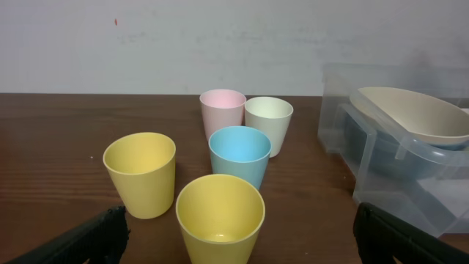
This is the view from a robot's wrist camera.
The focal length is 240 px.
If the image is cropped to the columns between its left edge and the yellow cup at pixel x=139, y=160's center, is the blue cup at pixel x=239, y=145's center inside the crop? no
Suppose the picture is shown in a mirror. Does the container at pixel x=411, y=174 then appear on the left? yes
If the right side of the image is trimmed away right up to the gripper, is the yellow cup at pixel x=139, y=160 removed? no
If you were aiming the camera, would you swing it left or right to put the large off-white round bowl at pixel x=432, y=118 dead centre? right
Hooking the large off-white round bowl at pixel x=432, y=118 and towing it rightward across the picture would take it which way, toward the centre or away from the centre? away from the centre
